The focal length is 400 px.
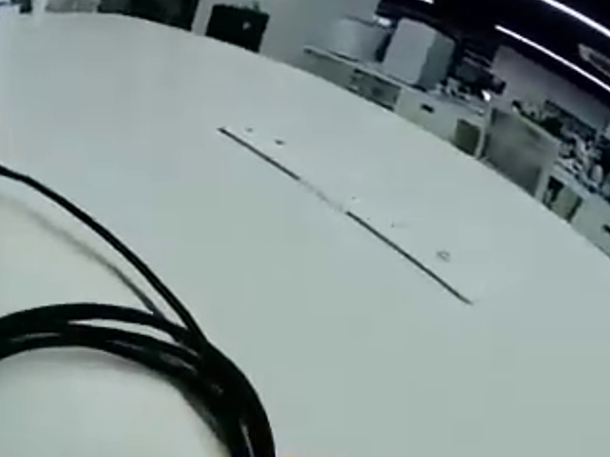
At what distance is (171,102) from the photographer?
469 millimetres

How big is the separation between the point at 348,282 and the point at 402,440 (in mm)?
111

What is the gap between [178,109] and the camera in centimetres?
44.7

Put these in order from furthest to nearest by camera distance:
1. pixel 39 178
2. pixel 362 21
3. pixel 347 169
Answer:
pixel 362 21 > pixel 347 169 > pixel 39 178

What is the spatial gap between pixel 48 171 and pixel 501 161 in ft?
6.180

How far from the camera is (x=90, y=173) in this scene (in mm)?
262

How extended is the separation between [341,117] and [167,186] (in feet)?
1.540

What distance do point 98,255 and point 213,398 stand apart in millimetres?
103

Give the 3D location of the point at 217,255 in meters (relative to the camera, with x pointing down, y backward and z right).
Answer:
(0.015, -0.226, -0.050)

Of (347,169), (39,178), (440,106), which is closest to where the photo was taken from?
(39,178)

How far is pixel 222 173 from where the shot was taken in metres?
0.326

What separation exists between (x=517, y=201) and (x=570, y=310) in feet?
1.246

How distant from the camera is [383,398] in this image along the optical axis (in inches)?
6.83

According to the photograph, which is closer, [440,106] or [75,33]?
[75,33]

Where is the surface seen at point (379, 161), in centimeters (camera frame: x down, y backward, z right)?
(-8.7, -51.2, 9.6)

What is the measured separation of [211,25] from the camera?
2710mm

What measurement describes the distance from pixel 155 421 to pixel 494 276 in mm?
316

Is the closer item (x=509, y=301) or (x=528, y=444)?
(x=528, y=444)

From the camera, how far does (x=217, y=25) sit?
8.815ft

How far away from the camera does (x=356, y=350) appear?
195mm

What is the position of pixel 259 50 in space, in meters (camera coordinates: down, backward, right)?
(-1.315, -2.754, -0.302)

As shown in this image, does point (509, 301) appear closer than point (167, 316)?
No

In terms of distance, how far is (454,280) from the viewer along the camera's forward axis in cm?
30.2
